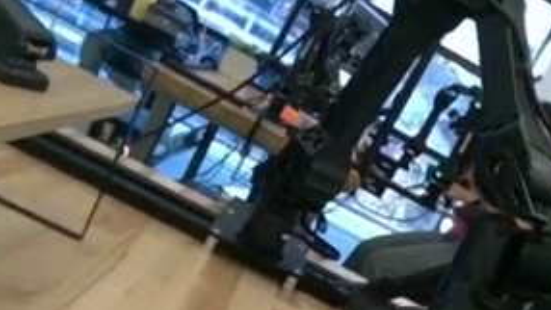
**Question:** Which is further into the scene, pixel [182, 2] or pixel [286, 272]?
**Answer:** Pixel [182, 2]

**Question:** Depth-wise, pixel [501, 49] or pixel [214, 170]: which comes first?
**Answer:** Pixel [501, 49]

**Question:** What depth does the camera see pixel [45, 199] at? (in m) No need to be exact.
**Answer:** 0.66 meters

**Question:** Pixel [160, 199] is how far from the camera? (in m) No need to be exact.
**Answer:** 0.79 meters

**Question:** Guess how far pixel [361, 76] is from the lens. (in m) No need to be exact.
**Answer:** 0.72 meters

